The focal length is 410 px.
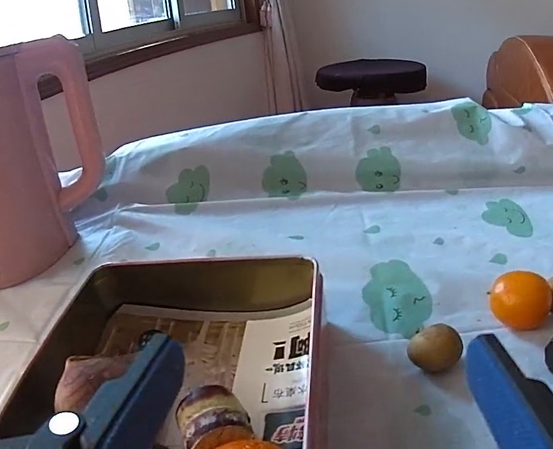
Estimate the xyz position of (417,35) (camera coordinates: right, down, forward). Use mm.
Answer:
(819, -1149, 2154)

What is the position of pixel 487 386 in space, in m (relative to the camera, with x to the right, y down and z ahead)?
(0.057, 0.045, 0.095)

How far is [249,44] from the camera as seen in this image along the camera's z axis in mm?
2105

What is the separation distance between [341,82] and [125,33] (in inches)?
42.76

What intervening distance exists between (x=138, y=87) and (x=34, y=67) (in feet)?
3.993

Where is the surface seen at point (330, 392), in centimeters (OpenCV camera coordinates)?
(2.6, 8.7, 19.7)

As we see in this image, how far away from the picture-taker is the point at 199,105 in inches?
69.85

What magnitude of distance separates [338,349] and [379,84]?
1915 mm

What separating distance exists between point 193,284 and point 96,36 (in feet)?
4.475

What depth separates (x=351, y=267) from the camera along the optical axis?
284 millimetres

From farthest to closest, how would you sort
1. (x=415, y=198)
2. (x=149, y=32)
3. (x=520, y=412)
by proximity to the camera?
(x=149, y=32)
(x=415, y=198)
(x=520, y=412)

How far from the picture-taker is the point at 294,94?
232.4cm

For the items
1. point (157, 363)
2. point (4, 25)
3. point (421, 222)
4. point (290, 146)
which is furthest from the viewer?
point (4, 25)

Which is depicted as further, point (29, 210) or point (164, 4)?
point (164, 4)

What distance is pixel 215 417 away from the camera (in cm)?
15.7

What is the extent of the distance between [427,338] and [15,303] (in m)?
0.329

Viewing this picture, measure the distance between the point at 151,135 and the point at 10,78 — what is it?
128.3cm

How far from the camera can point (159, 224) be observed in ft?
1.219

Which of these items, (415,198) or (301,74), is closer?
(415,198)

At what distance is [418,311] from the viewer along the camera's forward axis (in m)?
0.236

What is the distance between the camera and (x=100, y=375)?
0.547 ft

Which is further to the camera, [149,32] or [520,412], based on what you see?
[149,32]

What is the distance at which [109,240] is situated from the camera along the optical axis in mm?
372
